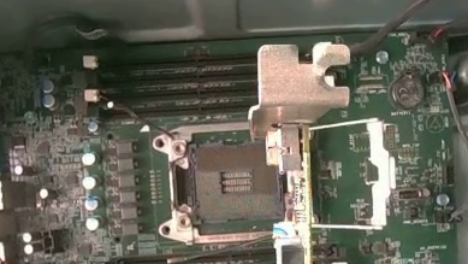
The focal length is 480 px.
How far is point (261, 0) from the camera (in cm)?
25.0
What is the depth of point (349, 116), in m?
0.31
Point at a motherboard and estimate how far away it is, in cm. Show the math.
Position in the image: (149, 209)
Edge pixels: (1, 240), (451, 204)
Span in pixels = sqrt((451 - 1)^2 + (240 - 204)^2) = 451 px
True span ≈ 28.9 cm
Depth = focal length * true span / span in pixels = 480 * 28.9 / 451 = 30.8 cm
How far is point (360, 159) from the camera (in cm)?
30.9
